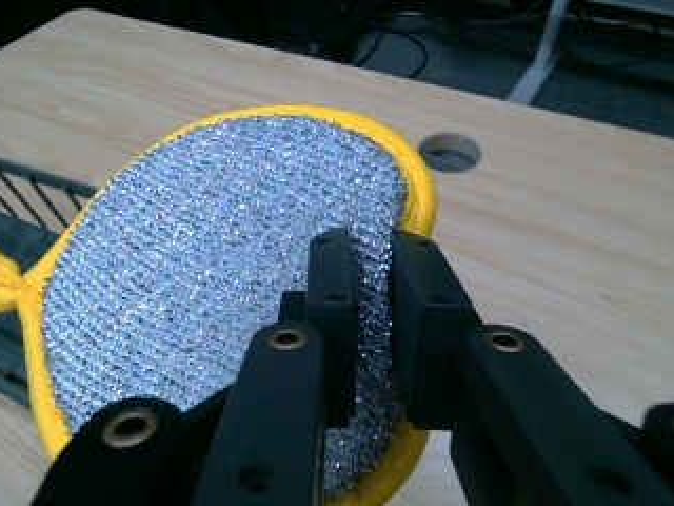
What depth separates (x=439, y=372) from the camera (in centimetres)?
7.6

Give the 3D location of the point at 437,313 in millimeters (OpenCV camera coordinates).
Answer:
(16, 10, 74)

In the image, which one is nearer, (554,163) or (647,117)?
(554,163)

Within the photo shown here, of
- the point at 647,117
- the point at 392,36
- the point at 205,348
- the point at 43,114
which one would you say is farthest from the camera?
the point at 392,36

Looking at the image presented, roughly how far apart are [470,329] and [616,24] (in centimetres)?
211.2

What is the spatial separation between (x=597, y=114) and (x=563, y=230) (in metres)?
1.313

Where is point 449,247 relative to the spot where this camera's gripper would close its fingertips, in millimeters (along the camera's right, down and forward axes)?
(68, -10, 196)

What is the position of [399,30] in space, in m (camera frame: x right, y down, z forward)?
(0.237, -0.849, 1.745)

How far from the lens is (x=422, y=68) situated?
158.1 centimetres

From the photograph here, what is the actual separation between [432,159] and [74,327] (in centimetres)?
31.2

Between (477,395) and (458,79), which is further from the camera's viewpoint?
(458,79)

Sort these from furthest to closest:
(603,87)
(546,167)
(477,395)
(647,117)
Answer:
(603,87) → (647,117) → (546,167) → (477,395)

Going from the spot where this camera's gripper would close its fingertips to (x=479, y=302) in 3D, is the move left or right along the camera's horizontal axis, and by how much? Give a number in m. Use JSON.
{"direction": "right", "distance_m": 0.079}

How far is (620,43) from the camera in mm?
1630

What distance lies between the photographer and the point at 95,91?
463mm

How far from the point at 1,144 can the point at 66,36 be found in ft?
0.672

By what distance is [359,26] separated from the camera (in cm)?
166.6

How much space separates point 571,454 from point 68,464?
5.6 cm

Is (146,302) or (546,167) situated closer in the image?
(146,302)

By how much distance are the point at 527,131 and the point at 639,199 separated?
0.100 m

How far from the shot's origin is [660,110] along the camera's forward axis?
138.4cm

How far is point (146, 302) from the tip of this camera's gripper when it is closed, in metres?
0.056

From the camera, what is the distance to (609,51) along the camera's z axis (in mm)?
1603

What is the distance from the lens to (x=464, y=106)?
405 millimetres

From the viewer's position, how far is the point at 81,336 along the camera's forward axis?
4.54 inches

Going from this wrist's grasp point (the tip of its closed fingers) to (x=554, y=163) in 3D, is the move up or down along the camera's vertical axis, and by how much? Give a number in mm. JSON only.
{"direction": "up", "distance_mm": 75}

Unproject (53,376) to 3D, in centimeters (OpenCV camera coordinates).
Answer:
(-7.0, 3.1, 11.2)
